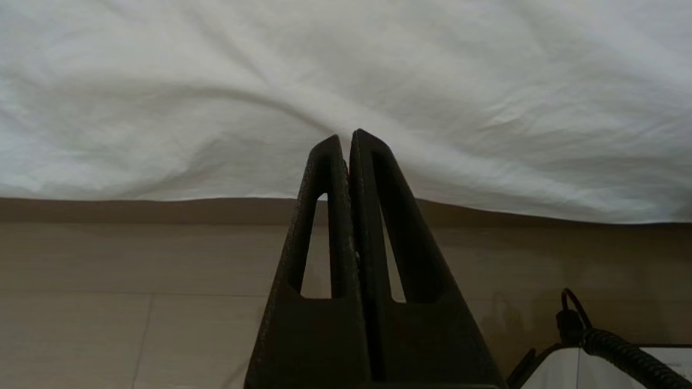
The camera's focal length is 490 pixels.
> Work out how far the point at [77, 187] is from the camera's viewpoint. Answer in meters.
0.403m.
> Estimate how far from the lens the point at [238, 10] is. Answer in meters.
0.343m.
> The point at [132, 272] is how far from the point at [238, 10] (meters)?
0.598m.
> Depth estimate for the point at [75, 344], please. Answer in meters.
0.741m.
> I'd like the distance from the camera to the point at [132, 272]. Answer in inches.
31.5in.
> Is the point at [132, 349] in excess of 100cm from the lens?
Nope.
